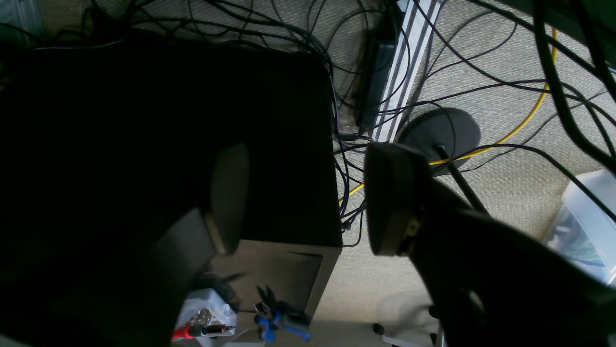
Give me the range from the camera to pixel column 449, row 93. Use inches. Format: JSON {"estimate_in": 26.7}
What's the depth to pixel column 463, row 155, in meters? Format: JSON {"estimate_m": 0.738}
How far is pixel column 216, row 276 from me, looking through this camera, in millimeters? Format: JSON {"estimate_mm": 279}
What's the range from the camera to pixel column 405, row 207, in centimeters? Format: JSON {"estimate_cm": 7.8}
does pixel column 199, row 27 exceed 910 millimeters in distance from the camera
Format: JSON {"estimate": false}
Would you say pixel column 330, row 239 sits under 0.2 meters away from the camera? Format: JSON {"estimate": false}
